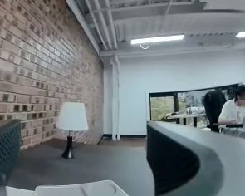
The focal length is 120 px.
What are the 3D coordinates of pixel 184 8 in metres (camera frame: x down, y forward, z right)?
(-1.550, 1.982, 1.278)

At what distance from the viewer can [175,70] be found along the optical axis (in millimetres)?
3883

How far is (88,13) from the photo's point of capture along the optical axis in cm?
210.3

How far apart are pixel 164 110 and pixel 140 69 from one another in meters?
1.44

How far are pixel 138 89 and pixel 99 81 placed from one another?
1230 millimetres

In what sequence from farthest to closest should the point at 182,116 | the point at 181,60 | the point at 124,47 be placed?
the point at 181,60
the point at 124,47
the point at 182,116

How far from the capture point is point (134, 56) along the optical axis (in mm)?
3733

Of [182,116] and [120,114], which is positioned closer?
[182,116]

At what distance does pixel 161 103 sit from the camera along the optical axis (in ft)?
13.36

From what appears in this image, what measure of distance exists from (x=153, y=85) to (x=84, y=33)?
8.761ft

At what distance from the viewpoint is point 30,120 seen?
2.470 ft

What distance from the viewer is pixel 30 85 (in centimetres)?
72.4

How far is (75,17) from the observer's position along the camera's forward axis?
147.2 centimetres

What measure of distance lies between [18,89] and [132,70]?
355.9 cm

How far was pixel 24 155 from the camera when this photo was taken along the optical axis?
62.0cm

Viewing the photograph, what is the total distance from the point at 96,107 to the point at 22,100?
235.8 centimetres

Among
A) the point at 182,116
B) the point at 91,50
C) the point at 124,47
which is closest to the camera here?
the point at 91,50

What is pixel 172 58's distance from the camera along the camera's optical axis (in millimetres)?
3870

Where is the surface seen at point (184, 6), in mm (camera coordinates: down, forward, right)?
(-1585, 1977, 1287)

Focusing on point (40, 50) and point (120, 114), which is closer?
point (40, 50)

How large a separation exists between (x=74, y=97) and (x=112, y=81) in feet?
8.18

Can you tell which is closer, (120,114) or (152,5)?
(152,5)

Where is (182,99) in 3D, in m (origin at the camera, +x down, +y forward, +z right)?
(0.094, 3.964, 1.814)
